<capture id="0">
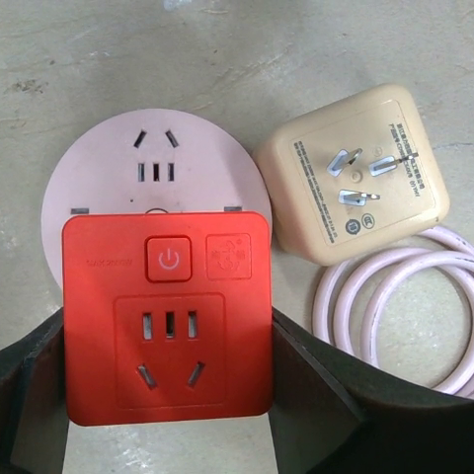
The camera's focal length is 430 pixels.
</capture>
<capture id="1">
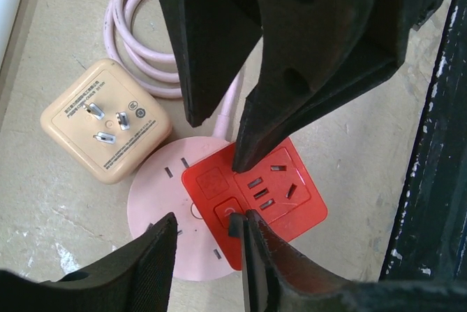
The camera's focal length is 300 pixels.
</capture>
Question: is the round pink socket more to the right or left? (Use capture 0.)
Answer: Left

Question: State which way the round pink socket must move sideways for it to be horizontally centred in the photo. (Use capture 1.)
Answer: Right

